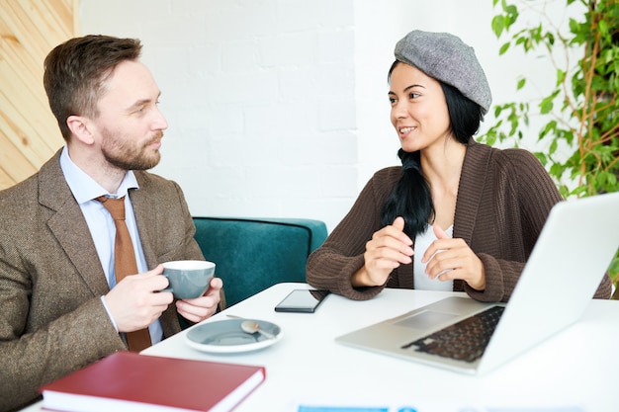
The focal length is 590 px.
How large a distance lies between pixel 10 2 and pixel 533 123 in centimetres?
229

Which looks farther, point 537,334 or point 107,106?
point 107,106

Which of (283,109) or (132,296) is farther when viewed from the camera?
(283,109)

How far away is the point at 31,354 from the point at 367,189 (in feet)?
3.23

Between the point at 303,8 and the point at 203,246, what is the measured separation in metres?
0.88

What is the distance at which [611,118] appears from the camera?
7.96 feet

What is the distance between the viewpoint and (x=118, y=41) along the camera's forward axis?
1518 millimetres

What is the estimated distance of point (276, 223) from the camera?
6.11ft

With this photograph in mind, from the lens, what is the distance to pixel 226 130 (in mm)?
2195

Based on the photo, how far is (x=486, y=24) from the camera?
2.84 meters

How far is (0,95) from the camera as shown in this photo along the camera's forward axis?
2.14m

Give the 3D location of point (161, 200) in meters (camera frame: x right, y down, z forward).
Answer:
(-0.41, -0.02, 1.62)

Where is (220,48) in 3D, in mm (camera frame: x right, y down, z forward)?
(-332, -583, 2172)

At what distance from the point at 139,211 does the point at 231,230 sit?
42 cm

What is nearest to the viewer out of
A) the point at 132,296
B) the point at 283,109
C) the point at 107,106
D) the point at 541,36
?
the point at 132,296

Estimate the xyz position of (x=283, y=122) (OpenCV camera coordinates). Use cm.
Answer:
(-9, -30, 209)

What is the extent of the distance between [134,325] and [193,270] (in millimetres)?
176

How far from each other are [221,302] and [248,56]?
0.97m

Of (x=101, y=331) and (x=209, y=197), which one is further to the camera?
(x=209, y=197)

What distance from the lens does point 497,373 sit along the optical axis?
787mm

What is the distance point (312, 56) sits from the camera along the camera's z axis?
2018 millimetres

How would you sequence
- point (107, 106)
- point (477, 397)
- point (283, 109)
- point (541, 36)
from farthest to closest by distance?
1. point (541, 36)
2. point (283, 109)
3. point (107, 106)
4. point (477, 397)

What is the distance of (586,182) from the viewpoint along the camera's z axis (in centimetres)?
238
